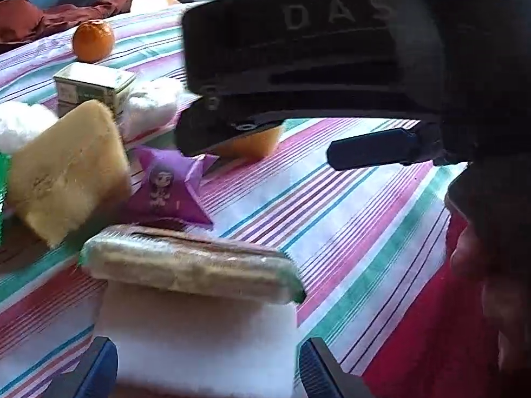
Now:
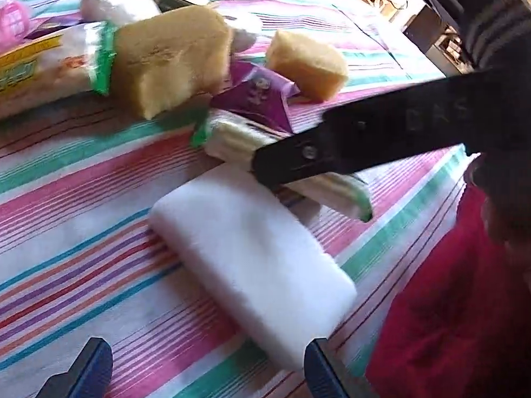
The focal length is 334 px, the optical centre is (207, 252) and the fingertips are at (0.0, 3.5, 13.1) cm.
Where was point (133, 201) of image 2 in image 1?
[45, 341]
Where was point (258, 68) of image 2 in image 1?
[158, 159]
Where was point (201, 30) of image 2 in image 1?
[79, 141]
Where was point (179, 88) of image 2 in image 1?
[77, 206]
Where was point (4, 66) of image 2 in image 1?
out of view
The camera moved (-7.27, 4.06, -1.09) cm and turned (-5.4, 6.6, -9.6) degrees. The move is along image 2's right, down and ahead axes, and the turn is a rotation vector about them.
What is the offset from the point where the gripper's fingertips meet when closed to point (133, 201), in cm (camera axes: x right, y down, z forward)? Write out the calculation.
Same point in image 1: (45, 341)
Lens distortion: too large to triangulate
Depth by eye ≈ 16.3 cm
Right of the camera = (x - centre x) × depth / focal length = (133 - 207) × 16.3 / 334 = -3.6 cm
Down from the camera = (y - centre y) × depth / focal length = (201 - 252) × 16.3 / 334 = -2.5 cm
From the fingertips = (right, down, depth) - fingertips = (-3.6, -2.5, 16.3) - (0.0, 3.5, 13.1) = (-3.6, -6.0, 3.2) cm
Would the fingertips close on that exact spot? no
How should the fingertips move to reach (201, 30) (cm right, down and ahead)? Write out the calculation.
Same point in image 1: (79, 141)
Lens distortion: large, but it has little effect on this depth
Corrected for the turn = (79, 141) rotated by (5.4, -6.6, 9.6) degrees = (52, 73)
Shift in x = 52 - 201 = -149 px
Pixels from centre = 52 - 207 = -155 px
Depth = (focal length × move right - pixels from centre × move ahead) / shift = (334 × (-7.27) - (-155) × (-1.09)) / (-149) = (-2428.18 - 168.95) / (-149) = -2597.13 / (-149) = 17.4 cm
Right of the camera ≈ -0.4 cm
Down from the camera ≈ -13.9 cm
From the fingertips = (right, down, depth) - fingertips = (-0.4, -13.9, 17.4) - (0.0, 3.5, 13.1) = (-0.4, -17.4, 4.3) cm
Would the fingertips close on that exact spot? no
